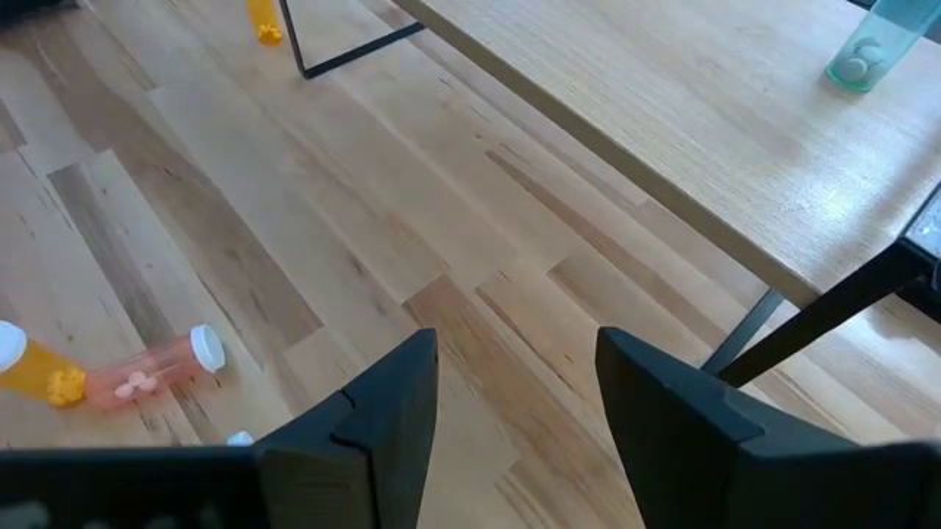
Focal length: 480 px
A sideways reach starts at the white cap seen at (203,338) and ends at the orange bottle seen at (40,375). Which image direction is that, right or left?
left

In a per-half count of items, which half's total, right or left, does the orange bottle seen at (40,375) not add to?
right

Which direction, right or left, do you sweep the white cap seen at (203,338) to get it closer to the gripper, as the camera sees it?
right

